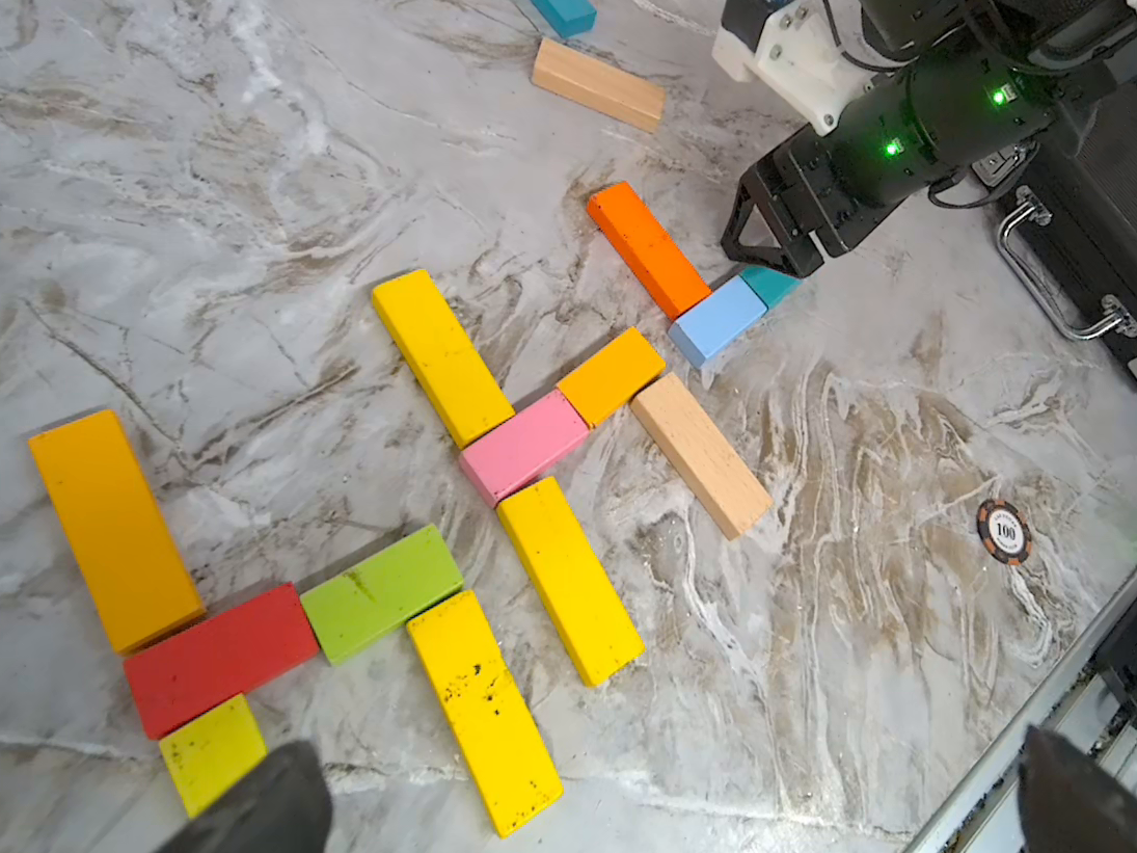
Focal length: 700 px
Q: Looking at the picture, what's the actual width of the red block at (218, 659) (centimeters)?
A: Around 3.0 centimetres across.
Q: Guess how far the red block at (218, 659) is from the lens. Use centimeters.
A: 26.8 centimetres.
